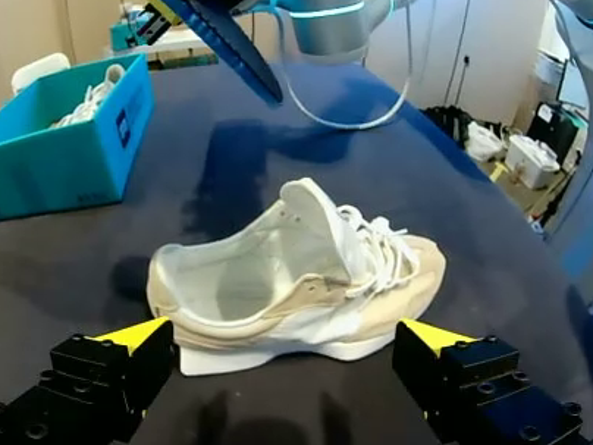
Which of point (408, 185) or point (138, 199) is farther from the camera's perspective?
point (408, 185)

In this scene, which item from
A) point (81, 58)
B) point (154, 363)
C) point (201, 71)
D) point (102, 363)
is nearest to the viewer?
point (102, 363)

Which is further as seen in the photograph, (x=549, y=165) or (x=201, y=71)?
(x=549, y=165)

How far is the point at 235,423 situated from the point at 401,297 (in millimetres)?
183

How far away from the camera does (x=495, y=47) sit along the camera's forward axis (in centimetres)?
186.2

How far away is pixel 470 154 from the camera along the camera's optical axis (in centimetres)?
207.3

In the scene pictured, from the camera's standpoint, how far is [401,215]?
424mm

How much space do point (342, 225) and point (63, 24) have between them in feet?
9.595

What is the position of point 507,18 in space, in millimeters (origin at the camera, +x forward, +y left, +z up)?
(1664, -1736, 1609)

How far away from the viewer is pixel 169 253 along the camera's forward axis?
0.209 m

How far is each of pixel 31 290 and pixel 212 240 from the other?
25.7 cm

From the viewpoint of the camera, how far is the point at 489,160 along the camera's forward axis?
2074 millimetres

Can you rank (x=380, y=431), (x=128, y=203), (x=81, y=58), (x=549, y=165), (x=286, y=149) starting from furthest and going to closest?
1. (x=81, y=58)
2. (x=549, y=165)
3. (x=286, y=149)
4. (x=128, y=203)
5. (x=380, y=431)

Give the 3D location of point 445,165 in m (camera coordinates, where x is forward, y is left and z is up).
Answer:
(0.528, -0.280, 0.104)

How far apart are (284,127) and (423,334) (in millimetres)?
544

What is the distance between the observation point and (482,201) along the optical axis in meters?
0.459

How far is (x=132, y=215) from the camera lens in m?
0.391

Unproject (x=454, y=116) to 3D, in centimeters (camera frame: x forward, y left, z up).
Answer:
(213.5, -126.1, 81.9)

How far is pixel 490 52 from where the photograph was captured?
6.224 feet

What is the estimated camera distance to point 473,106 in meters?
2.263

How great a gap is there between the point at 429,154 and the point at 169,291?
0.523 m

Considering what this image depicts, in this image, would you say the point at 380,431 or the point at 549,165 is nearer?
the point at 380,431
